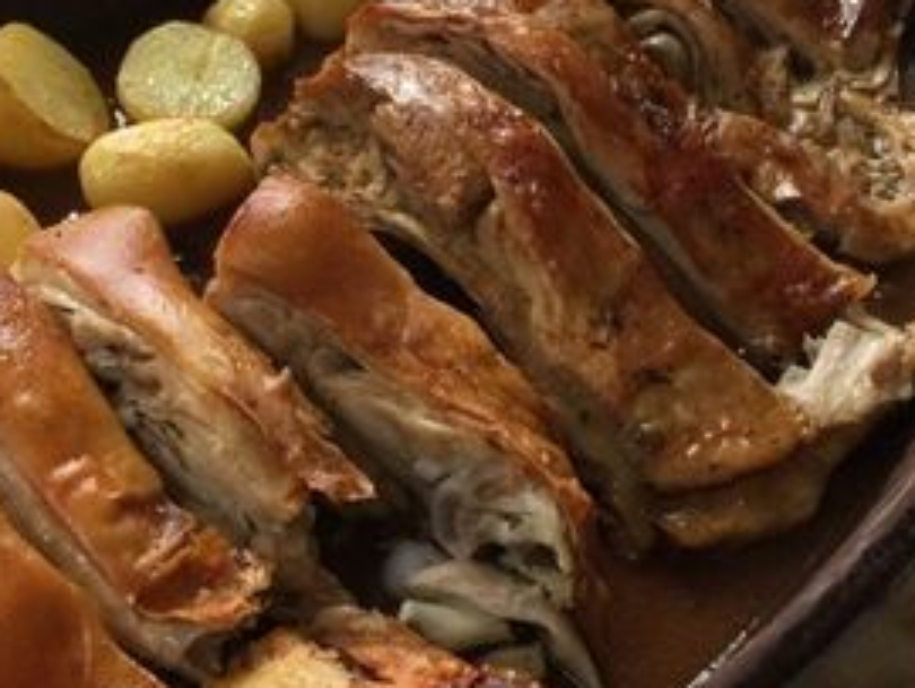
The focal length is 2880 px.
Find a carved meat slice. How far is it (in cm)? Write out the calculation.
Pixel: (540, 272)
Edge pixels: (323, 69), (737, 476)
Apparent size = √((737 - 323)² + (476 - 69)²) = 581 px
Actual size ≈ 15.5 cm
Distance from the camera = focal length × actual size / apparent size = 2880 × 15.5 / 581 = 76.8 cm
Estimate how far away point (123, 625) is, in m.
0.690
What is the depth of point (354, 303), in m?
0.740
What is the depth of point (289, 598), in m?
0.708
